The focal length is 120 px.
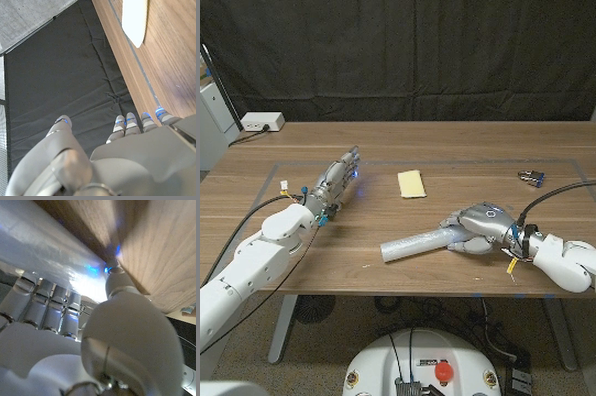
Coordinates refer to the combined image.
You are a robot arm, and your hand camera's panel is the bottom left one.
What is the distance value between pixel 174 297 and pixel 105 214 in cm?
22.1

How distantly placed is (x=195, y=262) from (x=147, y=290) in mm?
122

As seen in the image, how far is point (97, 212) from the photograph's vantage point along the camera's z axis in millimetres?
90

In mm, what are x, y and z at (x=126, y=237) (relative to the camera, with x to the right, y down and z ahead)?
(23, -48, 113)

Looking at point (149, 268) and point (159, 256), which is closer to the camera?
point (159, 256)

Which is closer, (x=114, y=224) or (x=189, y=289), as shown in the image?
(x=114, y=224)

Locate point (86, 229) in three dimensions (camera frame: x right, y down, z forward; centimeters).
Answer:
(-1.1, -5.7, 11.0)

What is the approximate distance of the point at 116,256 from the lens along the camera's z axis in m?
0.15

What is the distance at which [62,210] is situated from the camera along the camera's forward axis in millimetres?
93

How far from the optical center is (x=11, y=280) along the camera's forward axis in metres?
0.66

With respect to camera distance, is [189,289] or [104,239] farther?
[189,289]

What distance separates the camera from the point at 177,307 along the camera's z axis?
33.8cm

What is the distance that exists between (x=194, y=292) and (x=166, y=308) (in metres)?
0.19

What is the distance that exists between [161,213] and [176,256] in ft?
0.18

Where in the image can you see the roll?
(8, 246)

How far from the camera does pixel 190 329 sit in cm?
199.6

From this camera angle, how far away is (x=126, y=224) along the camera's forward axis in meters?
0.10

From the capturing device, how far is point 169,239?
10.7 cm
